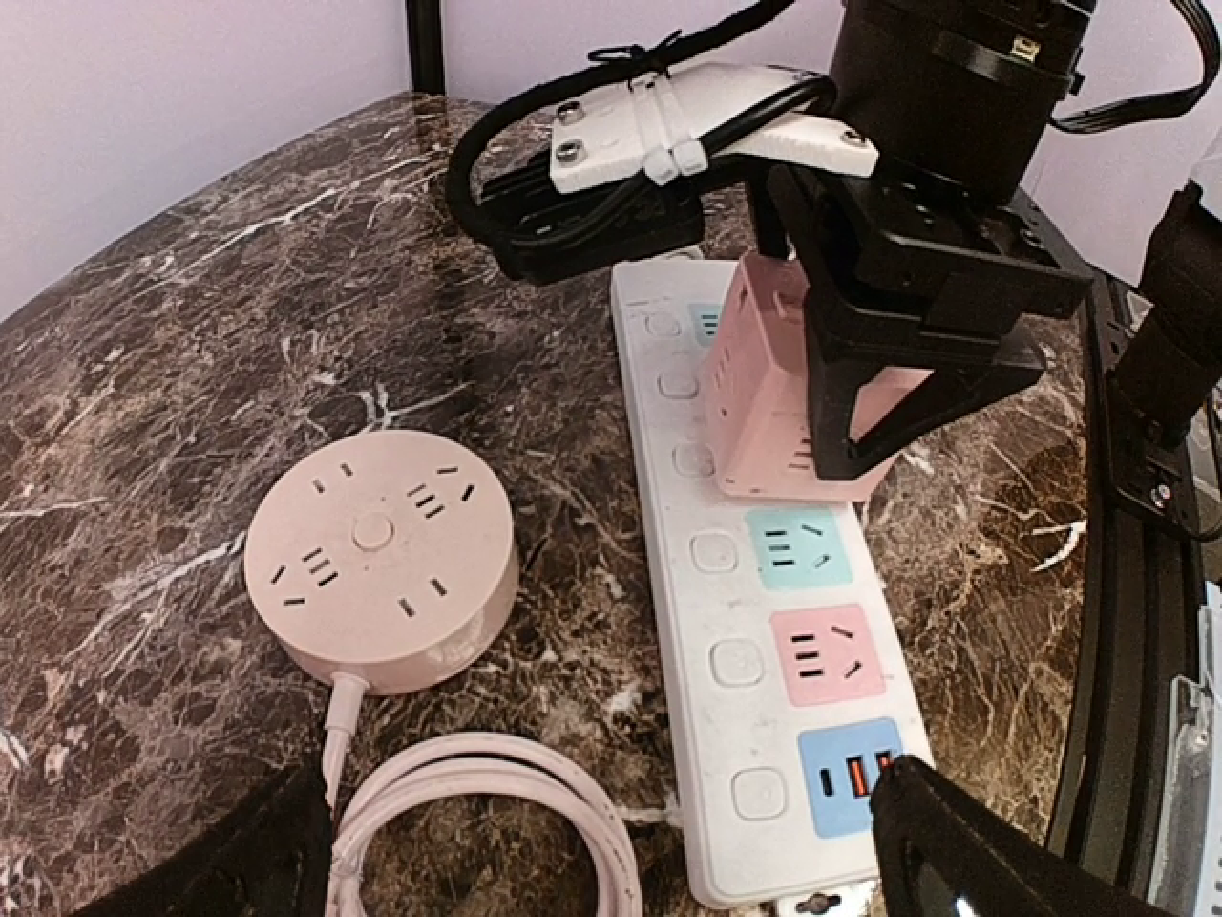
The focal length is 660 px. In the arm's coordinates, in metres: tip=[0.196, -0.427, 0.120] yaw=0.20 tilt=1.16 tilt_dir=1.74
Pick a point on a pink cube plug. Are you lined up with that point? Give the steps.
Pink cube plug: at (774, 373)
Going straight down, the gripper lands at: (589, 880)
Error right in the image ~ 0.049 m
Error up in the image ~ 0.114 m
Image right, in the arm's axes = (cos(yaw), sin(yaw)) = (cos(0.20), sin(0.20)) = (0.980, 0.199)
Image up, in the arm's axes = (-sin(yaw), cos(yaw)) = (-0.199, 0.980)
Move = error right * image right + error up * image up = 0.049 * (0.980, 0.199) + 0.114 * (-0.199, 0.980) = (0.025, 0.121) m
New position = tip + move = (0.196, -0.427) + (0.025, 0.121) = (0.221, -0.306) m
Distance to move = sqrt(0.025**2 + 0.121**2) = 0.124 m
Lined up (within 0.02 m)? 0.124 >= 0.02, so no
